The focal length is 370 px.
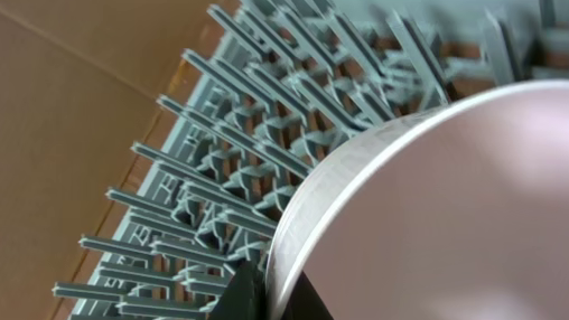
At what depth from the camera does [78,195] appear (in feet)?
1.584

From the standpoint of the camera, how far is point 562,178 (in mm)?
117

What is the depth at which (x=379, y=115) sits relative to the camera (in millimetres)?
229

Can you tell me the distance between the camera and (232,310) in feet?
0.217

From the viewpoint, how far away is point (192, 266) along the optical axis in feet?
1.112

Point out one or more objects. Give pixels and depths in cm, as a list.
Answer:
- white bowl (462, 218): 13.0 cm

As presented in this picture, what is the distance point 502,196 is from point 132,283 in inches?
14.95

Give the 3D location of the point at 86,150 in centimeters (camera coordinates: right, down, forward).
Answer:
(-26.8, -1.3, 47.5)

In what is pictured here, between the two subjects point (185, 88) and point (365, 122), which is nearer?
point (365, 122)

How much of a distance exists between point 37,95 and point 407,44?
41.7 cm

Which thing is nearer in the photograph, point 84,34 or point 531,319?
point 531,319

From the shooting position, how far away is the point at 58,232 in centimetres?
47.7

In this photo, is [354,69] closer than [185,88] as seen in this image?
Yes

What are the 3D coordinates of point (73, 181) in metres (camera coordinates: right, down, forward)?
(-0.286, 0.030, 0.473)

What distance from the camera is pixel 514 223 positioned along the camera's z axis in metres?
0.128

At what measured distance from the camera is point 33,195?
0.443m

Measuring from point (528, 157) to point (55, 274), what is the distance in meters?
0.569

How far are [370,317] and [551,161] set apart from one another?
0.075 m
